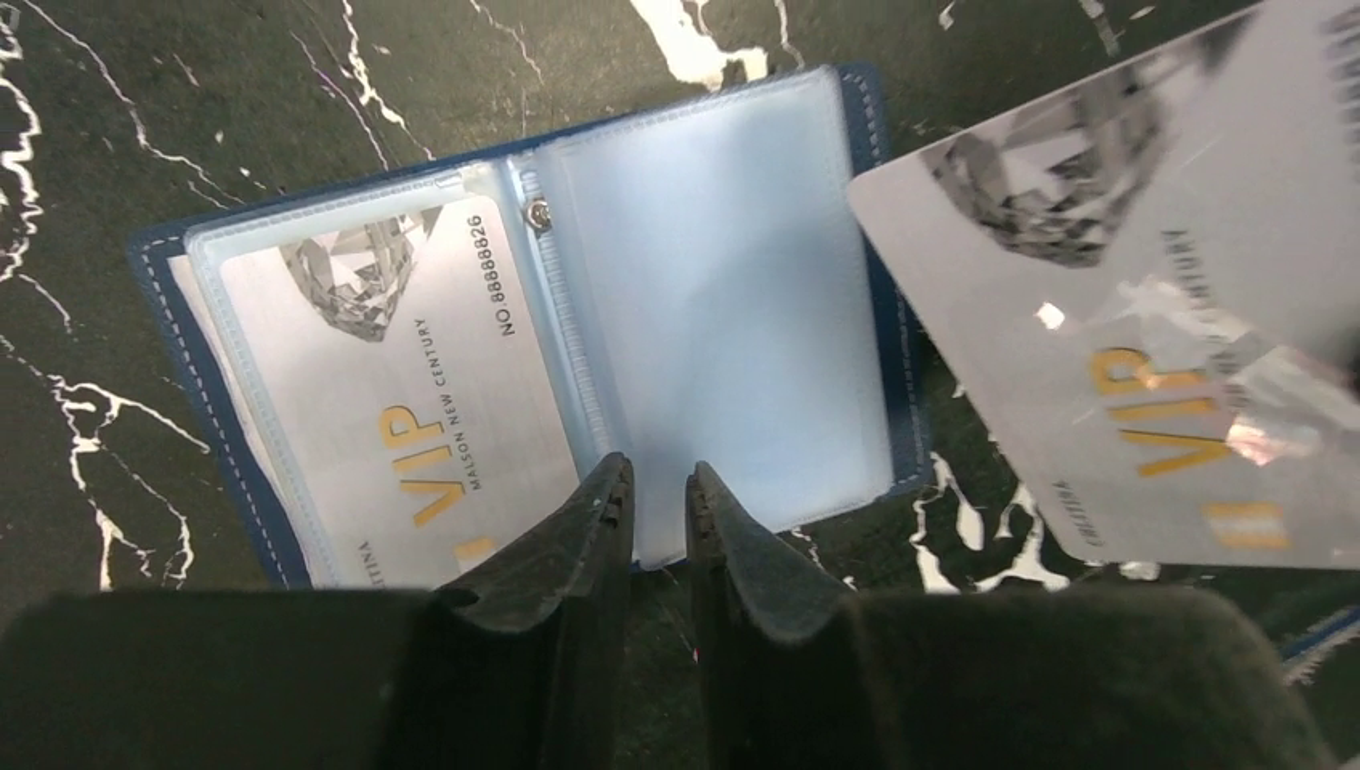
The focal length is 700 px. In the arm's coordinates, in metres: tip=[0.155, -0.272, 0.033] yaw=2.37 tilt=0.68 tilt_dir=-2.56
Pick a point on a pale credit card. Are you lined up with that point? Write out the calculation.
Pale credit card: at (380, 337)
Where the gripper would land if lowered vertically: (645, 452)
Gap right in the image ≈ -0.058 m
Gap up in the image ≈ 0.028 m
Image right, in the arm's axes = (cos(yaw), sin(yaw)) = (cos(2.37), sin(2.37)) = (-0.717, 0.697)
Image up, in the arm's axes = (-sin(yaw), cos(yaw)) = (-0.697, -0.717)
Move = gap right × image right + gap up × image up = -0.058 × (-0.717, 0.697) + 0.028 × (-0.697, -0.717) = (0.022, -0.061) m
Goal = tip + move = (0.155, -0.272) + (0.022, -0.061) = (0.177, -0.333) m
Length of the move = √(0.022² + (-0.061)²) = 0.065 m
Lined up (within 0.02 m)? 0.065 ≥ 0.02, so no
